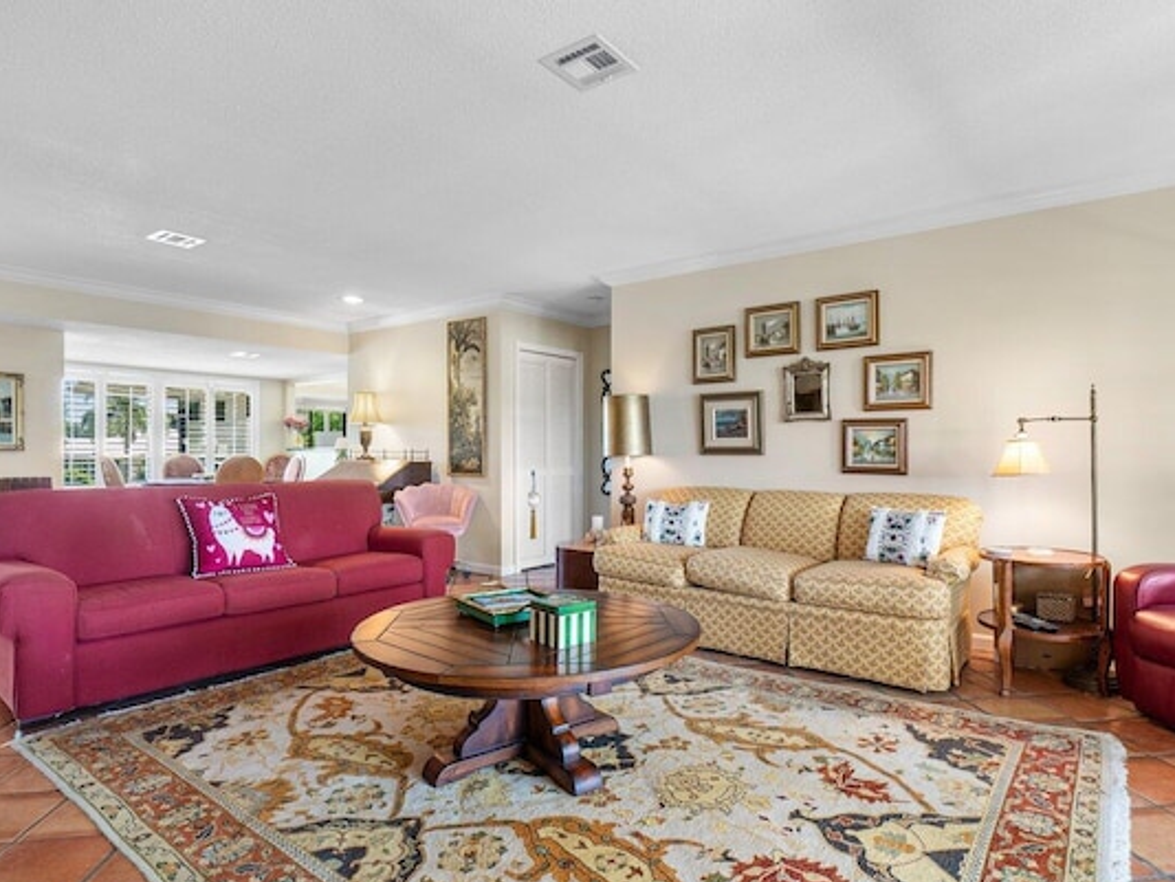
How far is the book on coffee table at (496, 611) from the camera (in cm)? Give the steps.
Endpoints: (456, 605), (539, 596)
Actual size ≈ 31.5 cm
Size in the image = sqrt((539 - 456)^2 + (605 - 596)^2) = 83 px
Focal length ≈ 690 px
Depth = focal length * actual size / size in the image = 690 * 31.5 / 83 = 261.9 cm
